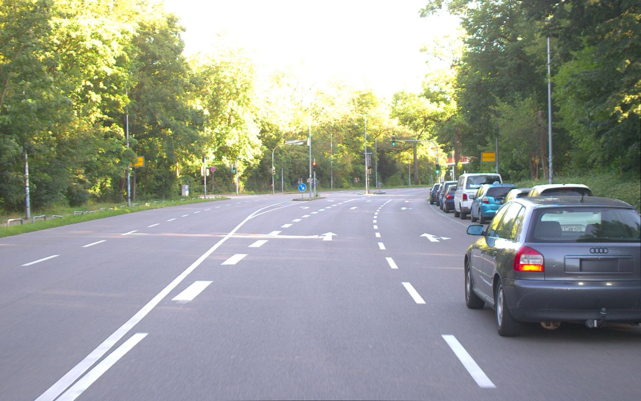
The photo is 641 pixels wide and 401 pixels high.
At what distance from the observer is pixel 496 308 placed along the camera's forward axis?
1296 cm

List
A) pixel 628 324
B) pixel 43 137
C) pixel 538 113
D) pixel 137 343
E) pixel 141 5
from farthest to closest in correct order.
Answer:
pixel 141 5 → pixel 538 113 → pixel 43 137 → pixel 137 343 → pixel 628 324

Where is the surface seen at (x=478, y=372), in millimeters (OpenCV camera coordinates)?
(1299, 1418, 9284)

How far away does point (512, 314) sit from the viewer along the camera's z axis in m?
11.1

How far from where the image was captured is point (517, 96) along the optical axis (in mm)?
73899

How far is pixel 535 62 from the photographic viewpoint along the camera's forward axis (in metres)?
73.5

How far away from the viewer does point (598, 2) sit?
27440mm

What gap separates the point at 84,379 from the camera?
8668mm

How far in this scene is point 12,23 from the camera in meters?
46.9

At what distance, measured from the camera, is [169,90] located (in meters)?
79.9

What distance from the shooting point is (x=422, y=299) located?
1486 cm

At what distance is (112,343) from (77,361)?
1031 mm

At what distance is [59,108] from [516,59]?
1223 inches

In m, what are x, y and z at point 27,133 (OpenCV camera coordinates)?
(-11.73, -2.52, 46.09)

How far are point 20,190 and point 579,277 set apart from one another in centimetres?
4240

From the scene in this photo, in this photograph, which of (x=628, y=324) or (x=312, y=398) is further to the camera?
(x=628, y=324)

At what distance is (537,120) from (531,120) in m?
0.92

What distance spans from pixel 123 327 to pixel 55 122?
3790 cm

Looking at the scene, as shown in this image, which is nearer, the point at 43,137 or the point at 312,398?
the point at 312,398

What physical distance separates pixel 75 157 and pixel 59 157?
4.05 ft

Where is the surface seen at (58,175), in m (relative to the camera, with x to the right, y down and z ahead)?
(-12.23, -0.99, 53.96)

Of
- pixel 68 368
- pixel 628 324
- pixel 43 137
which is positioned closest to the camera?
pixel 68 368

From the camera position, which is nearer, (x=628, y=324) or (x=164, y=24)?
(x=628, y=324)
